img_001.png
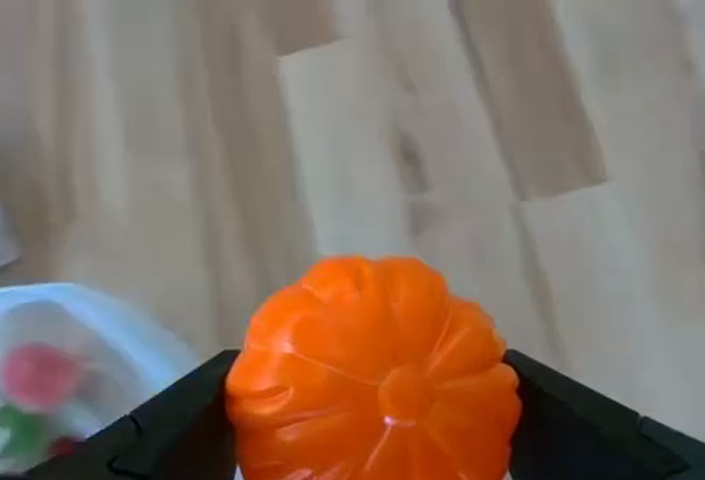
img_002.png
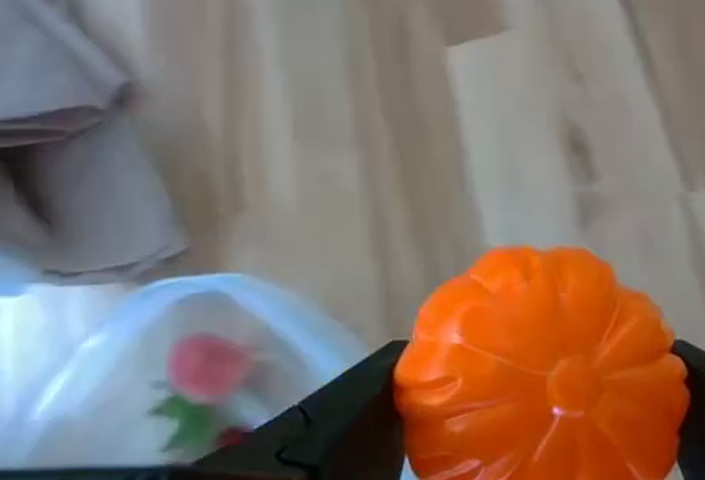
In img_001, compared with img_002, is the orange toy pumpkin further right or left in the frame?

left

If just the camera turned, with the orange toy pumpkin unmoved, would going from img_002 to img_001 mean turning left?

no

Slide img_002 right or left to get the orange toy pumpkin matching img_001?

left

